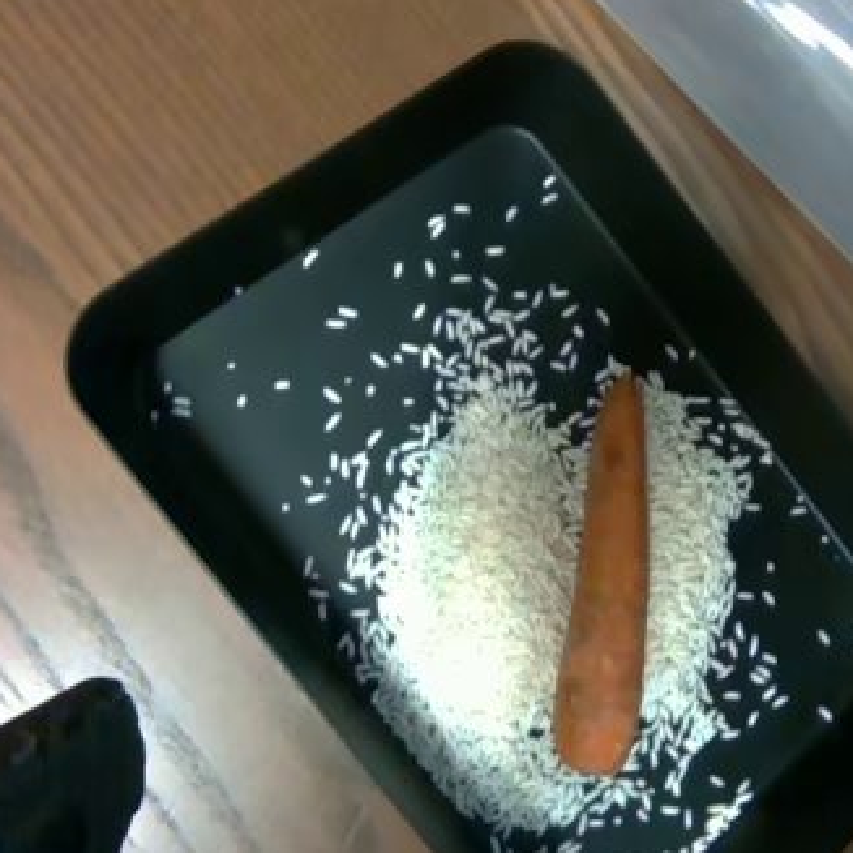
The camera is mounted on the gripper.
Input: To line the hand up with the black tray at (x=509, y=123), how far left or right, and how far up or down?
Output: Left: 0.4 inches; up: 1.3 inches
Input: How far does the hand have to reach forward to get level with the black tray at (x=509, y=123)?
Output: 9.9 inches
